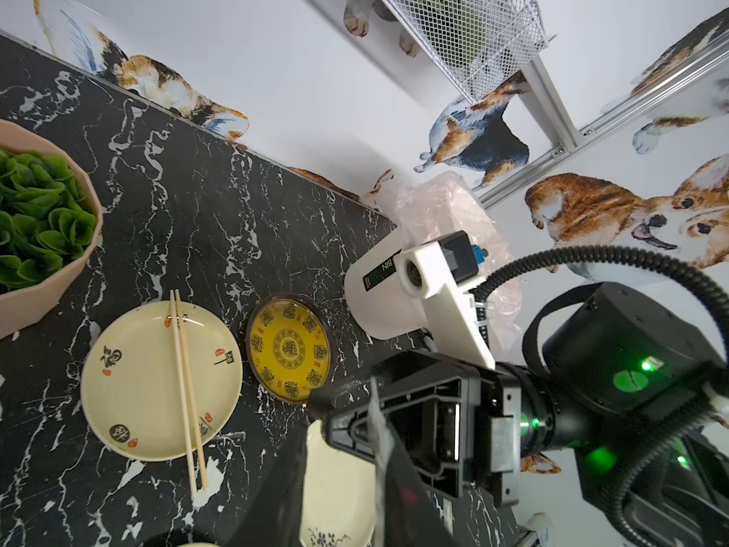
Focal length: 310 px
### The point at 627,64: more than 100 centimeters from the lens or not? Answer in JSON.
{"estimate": false}

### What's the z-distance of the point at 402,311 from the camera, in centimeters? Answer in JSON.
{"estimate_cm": 50.2}

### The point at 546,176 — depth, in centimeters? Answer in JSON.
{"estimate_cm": 81.3}

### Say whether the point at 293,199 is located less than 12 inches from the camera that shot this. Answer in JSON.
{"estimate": false}

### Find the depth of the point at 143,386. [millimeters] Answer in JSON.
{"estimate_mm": 290}

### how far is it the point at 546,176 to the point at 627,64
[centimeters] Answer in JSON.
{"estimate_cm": 24.5}

